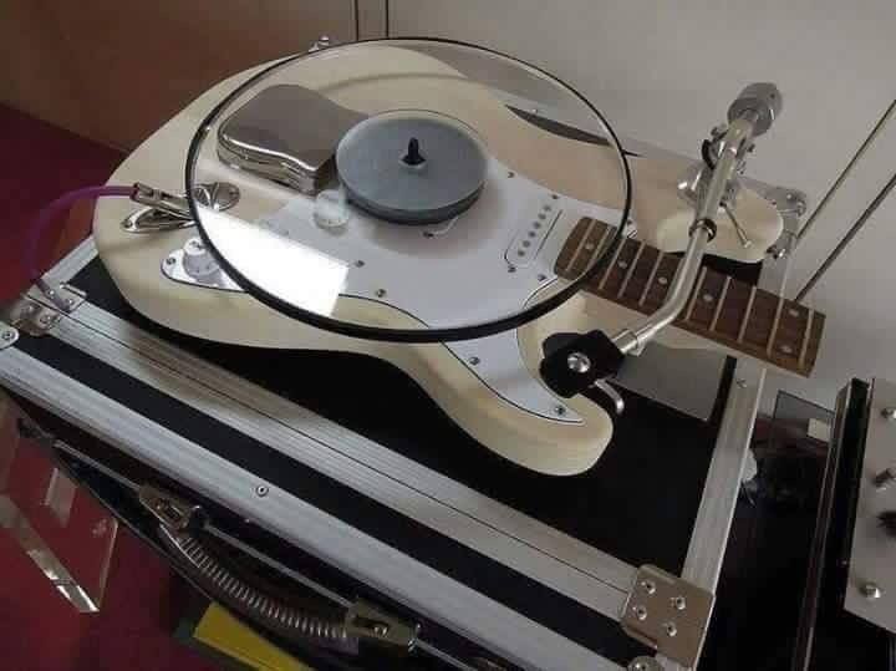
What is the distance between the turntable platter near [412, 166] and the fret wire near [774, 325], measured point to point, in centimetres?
25.5 cm.
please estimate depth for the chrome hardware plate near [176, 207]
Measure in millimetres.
828 mm.
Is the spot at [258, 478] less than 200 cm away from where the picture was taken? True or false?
True.
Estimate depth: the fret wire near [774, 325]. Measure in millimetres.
801 mm.
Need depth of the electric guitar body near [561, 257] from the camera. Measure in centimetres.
81.2 cm.
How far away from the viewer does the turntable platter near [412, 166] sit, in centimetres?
81.9 cm.
